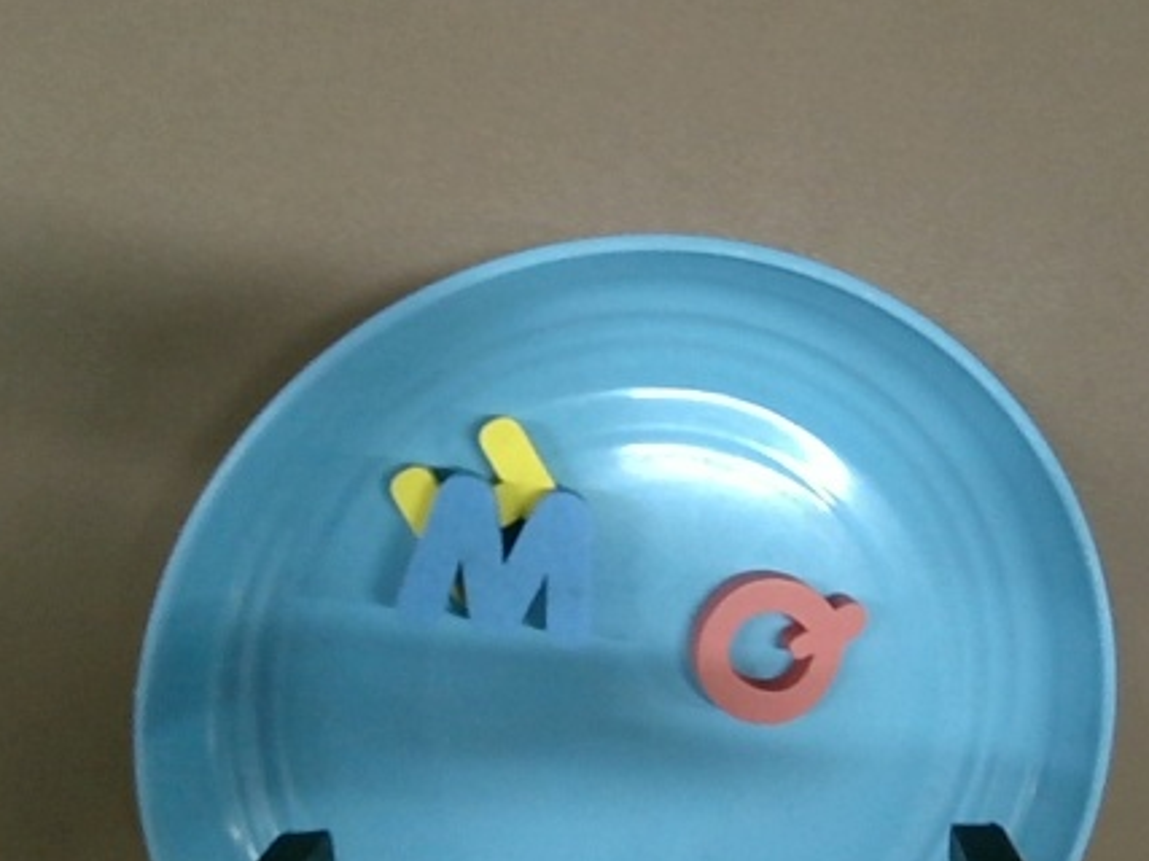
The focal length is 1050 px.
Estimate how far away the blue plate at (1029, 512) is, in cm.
20.8
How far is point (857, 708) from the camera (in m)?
0.235
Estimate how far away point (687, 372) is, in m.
0.219
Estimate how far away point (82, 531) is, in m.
0.207
